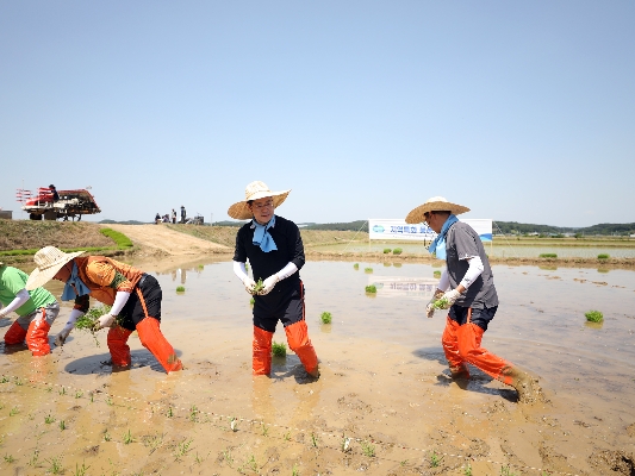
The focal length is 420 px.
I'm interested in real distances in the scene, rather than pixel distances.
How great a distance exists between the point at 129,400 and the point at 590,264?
22415 millimetres

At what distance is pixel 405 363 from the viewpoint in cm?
550

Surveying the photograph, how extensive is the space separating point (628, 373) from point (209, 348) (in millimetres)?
5429

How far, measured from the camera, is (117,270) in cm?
476

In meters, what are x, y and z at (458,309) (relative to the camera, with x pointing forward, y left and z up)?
(4.57, -1.52, -0.78)

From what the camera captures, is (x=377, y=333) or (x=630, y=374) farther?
(x=377, y=333)

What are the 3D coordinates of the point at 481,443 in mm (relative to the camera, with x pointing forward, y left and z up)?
(3339, -1299, -1627)

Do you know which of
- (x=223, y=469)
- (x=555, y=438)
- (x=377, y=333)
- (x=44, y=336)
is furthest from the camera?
(x=377, y=333)

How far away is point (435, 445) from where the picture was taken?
3.29 metres

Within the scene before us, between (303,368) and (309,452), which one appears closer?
(309,452)

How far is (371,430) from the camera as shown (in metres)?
3.52

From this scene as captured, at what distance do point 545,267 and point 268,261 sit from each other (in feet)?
63.0

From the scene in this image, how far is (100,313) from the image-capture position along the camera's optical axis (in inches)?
198

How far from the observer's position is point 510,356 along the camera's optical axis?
5880 millimetres

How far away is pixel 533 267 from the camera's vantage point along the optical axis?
20.0 m

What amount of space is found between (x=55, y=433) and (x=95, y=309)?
6.29 ft

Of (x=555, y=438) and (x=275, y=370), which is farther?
(x=275, y=370)

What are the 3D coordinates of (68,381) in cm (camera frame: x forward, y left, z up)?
(462, 279, -161)

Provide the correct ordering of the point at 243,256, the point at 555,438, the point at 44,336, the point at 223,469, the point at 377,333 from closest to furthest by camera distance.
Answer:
the point at 223,469
the point at 555,438
the point at 243,256
the point at 44,336
the point at 377,333

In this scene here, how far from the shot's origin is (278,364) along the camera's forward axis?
546 cm

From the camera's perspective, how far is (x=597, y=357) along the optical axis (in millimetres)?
5827

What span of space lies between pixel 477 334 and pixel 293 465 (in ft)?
7.56

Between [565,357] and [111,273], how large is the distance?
235 inches
